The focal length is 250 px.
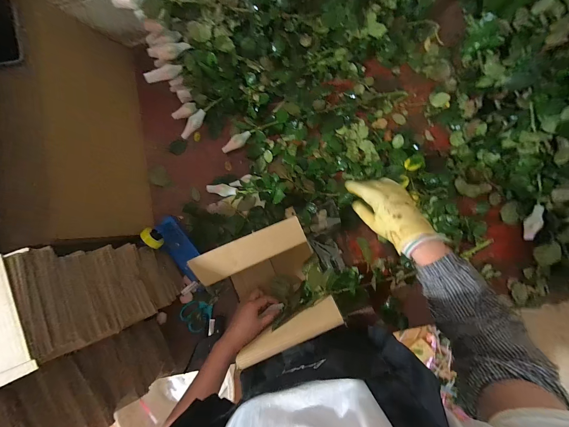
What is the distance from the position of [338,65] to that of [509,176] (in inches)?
20.25

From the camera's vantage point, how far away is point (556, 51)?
1.738 ft

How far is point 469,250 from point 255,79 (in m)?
0.688

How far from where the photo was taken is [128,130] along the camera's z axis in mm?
863

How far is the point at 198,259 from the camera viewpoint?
1.452 feet

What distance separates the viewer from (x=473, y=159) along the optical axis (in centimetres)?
63.6

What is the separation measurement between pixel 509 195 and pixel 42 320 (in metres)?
0.952

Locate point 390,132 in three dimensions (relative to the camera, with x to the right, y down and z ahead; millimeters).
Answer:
(278, -213, 652)

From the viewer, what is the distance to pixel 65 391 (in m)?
0.400

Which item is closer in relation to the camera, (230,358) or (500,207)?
(230,358)

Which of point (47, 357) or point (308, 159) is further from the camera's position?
point (308, 159)

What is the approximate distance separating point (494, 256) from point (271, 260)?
0.550 meters

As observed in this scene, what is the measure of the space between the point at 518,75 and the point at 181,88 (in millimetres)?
819

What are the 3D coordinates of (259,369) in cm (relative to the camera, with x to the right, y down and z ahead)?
(-5.0, 30.9, 49.1)

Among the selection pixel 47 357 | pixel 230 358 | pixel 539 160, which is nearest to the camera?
pixel 47 357

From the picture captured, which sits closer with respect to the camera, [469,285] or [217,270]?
[469,285]

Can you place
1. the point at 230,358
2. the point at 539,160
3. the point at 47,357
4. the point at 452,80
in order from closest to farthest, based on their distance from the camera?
the point at 47,357
the point at 230,358
the point at 539,160
the point at 452,80

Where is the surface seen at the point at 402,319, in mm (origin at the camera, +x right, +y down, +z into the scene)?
(292, 263, 615)

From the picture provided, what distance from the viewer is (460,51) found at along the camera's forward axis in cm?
66.5

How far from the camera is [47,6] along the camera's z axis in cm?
57.8

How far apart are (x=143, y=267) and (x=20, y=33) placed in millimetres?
573

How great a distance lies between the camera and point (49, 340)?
1.094 feet

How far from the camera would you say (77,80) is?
2.246 ft
